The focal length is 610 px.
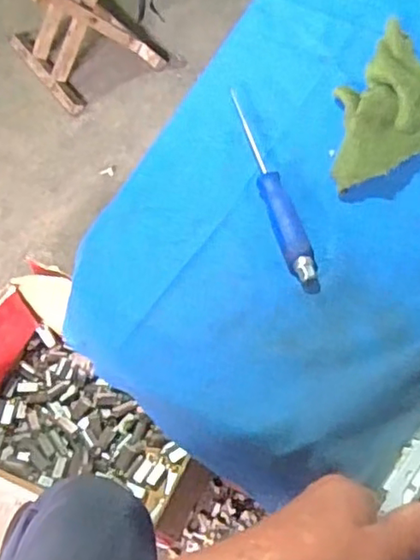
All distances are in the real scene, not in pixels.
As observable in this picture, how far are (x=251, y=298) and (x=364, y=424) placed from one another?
10.8 cm

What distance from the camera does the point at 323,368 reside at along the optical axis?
37.8 centimetres

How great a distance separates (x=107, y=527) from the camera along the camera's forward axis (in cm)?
51.5

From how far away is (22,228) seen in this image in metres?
1.23

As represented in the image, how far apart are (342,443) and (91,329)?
17.5 centimetres

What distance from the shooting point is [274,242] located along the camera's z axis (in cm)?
42.8

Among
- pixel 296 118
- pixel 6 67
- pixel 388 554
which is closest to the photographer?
pixel 388 554

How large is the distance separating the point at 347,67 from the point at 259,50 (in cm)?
7.8

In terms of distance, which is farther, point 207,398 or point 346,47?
point 346,47

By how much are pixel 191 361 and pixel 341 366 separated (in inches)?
3.70

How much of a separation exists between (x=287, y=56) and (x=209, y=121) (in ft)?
0.34

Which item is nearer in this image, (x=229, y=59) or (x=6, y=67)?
(x=229, y=59)

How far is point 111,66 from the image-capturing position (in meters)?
1.51

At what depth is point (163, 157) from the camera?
0.48 metres

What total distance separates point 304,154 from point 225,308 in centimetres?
15.1

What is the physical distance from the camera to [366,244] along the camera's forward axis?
0.42 meters

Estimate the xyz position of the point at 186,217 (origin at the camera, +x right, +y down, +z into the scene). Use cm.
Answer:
(-1.8, -4.6, 44.6)

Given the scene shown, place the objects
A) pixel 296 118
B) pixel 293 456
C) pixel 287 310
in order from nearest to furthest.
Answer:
pixel 293 456 < pixel 287 310 < pixel 296 118

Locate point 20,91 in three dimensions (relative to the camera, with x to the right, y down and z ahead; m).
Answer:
(-0.448, -0.446, 1.428)

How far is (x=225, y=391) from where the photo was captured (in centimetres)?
37.8

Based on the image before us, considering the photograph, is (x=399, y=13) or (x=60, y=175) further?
(x=60, y=175)

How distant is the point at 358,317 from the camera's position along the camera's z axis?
39.7 centimetres

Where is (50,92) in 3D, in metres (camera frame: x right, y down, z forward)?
(-0.381, -0.449, 1.443)
